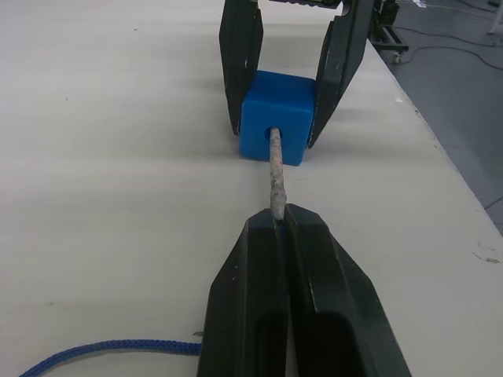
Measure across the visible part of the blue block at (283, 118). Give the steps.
True size ≈ 2.8 cm
Opposite edges: (242, 112), (311, 123)
Apparent size = √((311 − 242)² + (123 − 112)²) = 70 px
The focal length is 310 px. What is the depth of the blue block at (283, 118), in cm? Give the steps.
Distance = focal length × true size ÷ apparent size = 310 × 2.8 ÷ 70 = 12.4 cm
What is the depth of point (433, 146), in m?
0.151
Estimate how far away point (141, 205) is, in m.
0.119
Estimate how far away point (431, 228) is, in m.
0.114
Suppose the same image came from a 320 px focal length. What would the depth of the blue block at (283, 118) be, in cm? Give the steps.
Distance = focal length × true size ÷ apparent size = 320 × 2.8 ÷ 70 = 12.8 cm
